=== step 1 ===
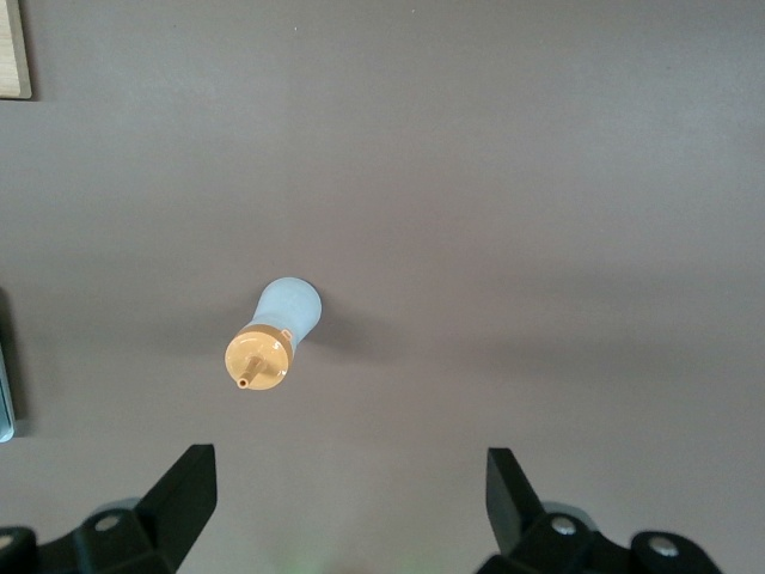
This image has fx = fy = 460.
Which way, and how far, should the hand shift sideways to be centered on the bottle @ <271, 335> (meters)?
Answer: Estimate: 0.080 m to the left.
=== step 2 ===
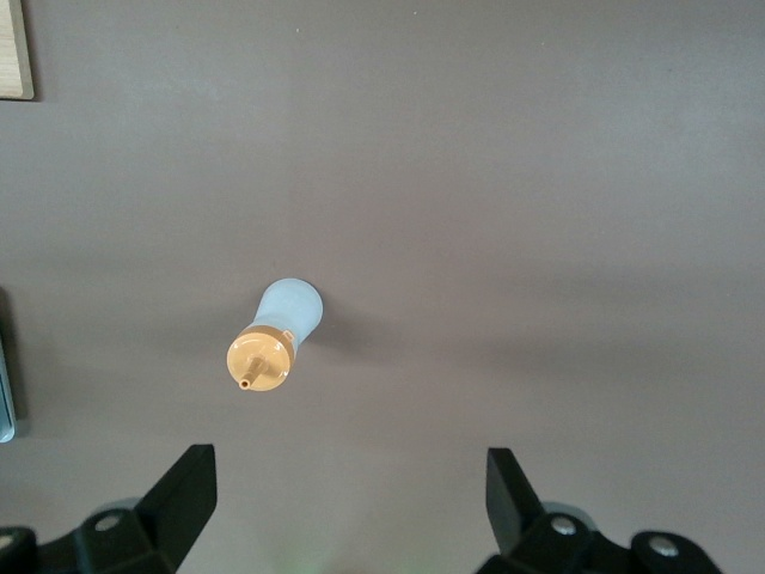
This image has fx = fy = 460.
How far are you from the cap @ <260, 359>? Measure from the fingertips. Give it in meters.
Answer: Estimated at 0.232 m.
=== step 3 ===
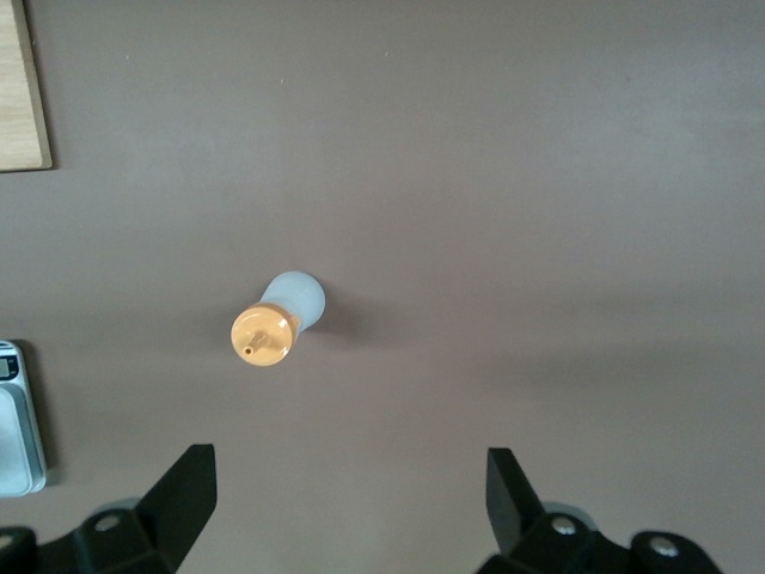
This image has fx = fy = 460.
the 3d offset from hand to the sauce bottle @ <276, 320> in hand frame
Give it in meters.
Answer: 0.079 m to the left, 0.006 m up and 0.232 m forward in the gripper frame.
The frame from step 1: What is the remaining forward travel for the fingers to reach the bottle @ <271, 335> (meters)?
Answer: About 0.217 m.
